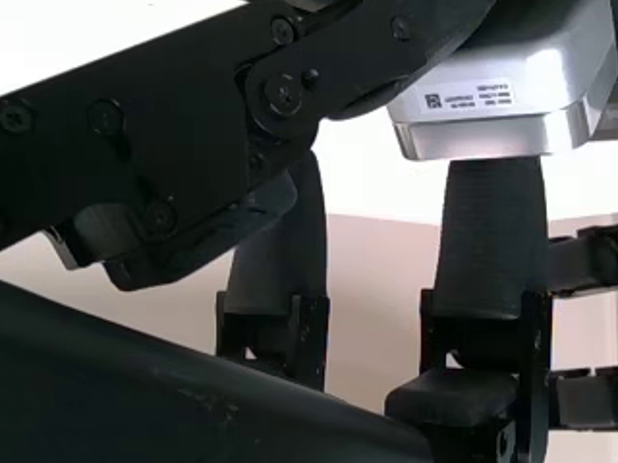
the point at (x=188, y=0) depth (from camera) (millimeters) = 282
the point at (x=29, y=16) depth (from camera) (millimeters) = 302
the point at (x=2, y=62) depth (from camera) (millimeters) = 358
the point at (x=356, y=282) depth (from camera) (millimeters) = 1202
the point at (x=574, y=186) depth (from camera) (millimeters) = 682
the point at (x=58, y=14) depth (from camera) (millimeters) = 299
